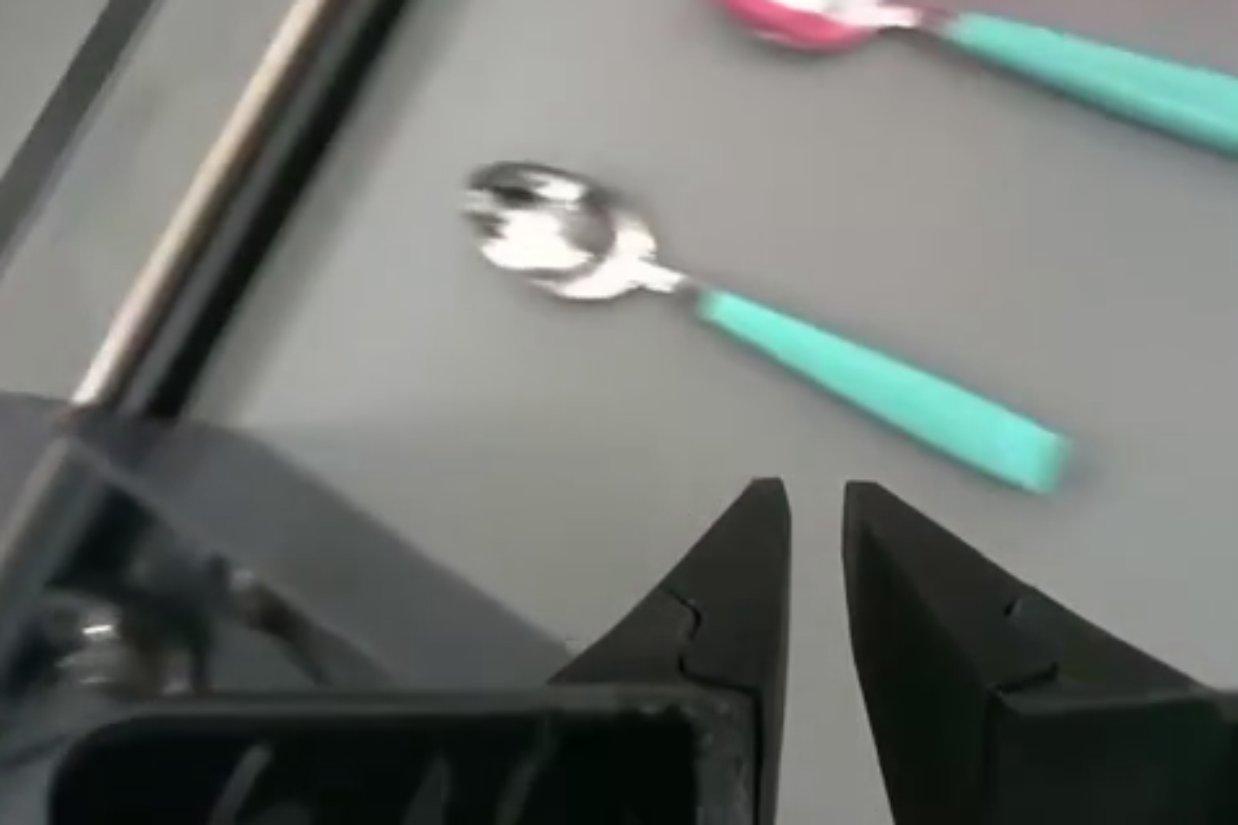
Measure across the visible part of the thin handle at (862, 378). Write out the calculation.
Actual size ~ 11.4 cm
Edge pixels: (698, 303), (1059, 469)
Size in the image = sqrt((1059 - 698)**2 + (469 - 303)**2) = 397 px
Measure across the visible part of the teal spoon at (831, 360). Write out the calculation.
Actual size ~ 19.2 cm
Edge pixels: (470, 187), (1062, 471)
Size in the image = sqrt((1062 - 470)**2 + (471 - 187)**2) = 657 px
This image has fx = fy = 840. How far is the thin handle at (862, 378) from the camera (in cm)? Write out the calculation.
Distance from the camera = focal length * actual size / size in the image = 840 * 11.4 / 397 = 24.1 cm
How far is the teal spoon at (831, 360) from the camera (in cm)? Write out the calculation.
Distance from the camera = focal length * actual size / size in the image = 840 * 19.2 / 657 = 24.5 cm
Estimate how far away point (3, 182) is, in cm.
130.9
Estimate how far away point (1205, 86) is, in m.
0.24
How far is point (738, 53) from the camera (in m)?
0.27
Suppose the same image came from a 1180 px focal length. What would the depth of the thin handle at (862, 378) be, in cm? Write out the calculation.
Distance from the camera = focal length * actual size / size in the image = 1180 * 11.4 / 397 = 33.9 cm
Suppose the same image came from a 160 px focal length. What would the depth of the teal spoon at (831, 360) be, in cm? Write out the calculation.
Distance from the camera = focal length * actual size / size in the image = 160 * 19.2 / 657 = 4.7 cm
